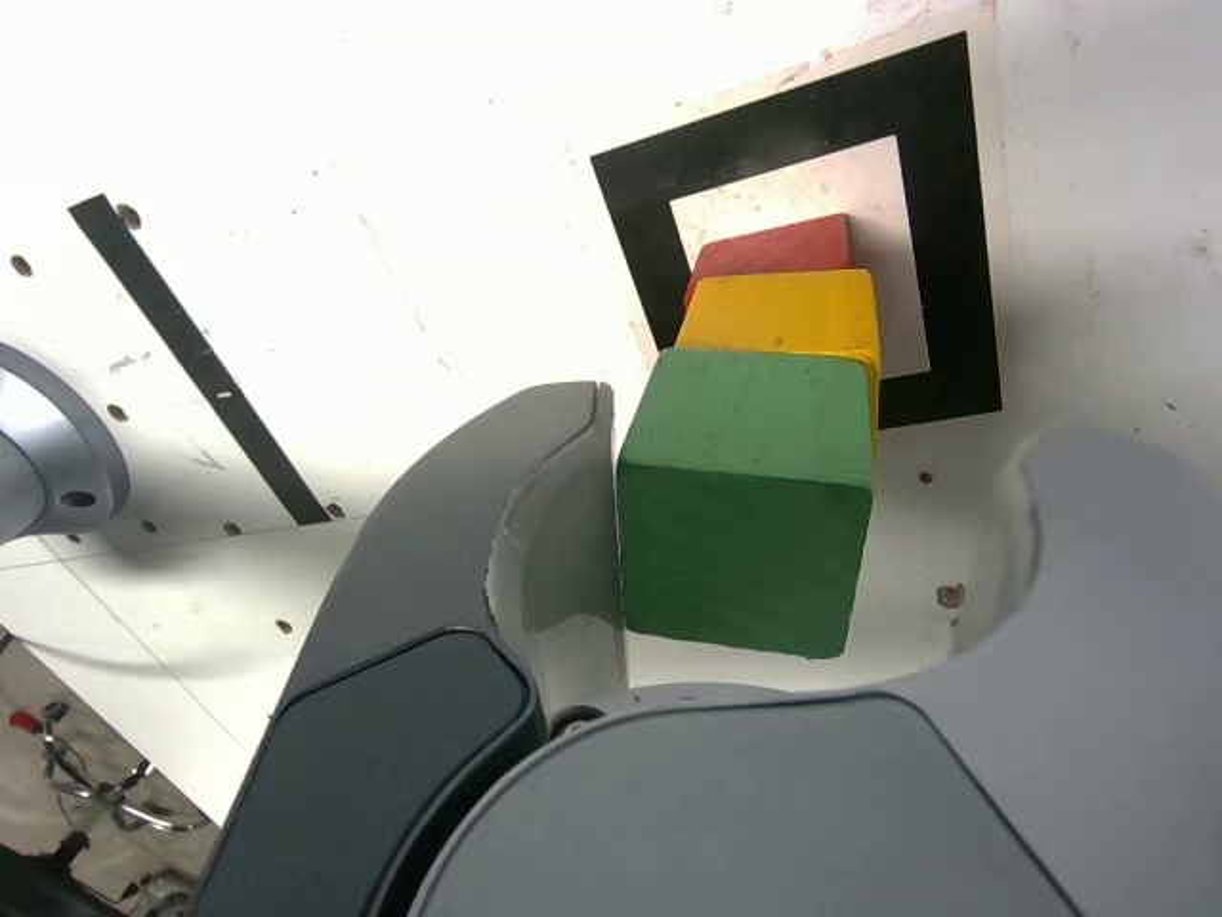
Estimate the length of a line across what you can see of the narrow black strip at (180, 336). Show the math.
Physical size ≈ 14.8 cm
Opposite edges: (85, 202), (313, 523)
Apparent size = sqrt((313 - 85)^2 + (523 - 202)^2) = 394 px
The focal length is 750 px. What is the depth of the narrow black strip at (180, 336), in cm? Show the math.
Depth = focal length * physical size / apparent size = 750 * 14.8 / 394 = 28.2 cm
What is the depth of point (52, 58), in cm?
23.1
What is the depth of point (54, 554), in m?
0.40
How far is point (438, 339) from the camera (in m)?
0.26
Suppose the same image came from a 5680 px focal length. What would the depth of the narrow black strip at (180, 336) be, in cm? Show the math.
Depth = focal length * physical size / apparent size = 5680 * 14.8 / 394 = 213.4 cm
